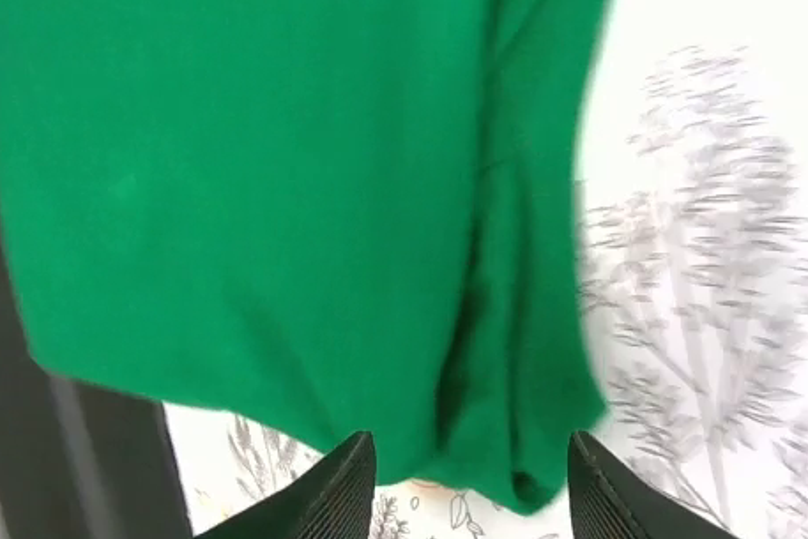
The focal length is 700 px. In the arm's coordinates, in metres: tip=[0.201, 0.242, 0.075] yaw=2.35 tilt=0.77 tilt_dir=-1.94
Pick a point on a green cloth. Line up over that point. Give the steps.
Green cloth: pixel (282, 145)
Where the gripper would land: (541, 393)
Error right in the image ≈ -0.071 m
Error up in the image ≈ 0.069 m
Image right, in the arm's axes = (cos(yaw), sin(yaw)) = (cos(2.35), sin(2.35)) = (-0.703, 0.711)
Image up, in the arm's axes = (-sin(yaw), cos(yaw)) = (-0.711, -0.703)
Move = error right * image right + error up * image up = -0.071 * (-0.703, 0.711) + 0.069 * (-0.711, -0.703) = (0.001, -0.099) m
Target = tip + move = (0.201, 0.242) + (0.001, -0.099) = (0.202, 0.143) m
Distance to move = sqrt(0.001^2 + (-0.099)^2) = 0.099 m
Lined up to begin with (within 0.02 m)? 0.099 >= 0.02, so no
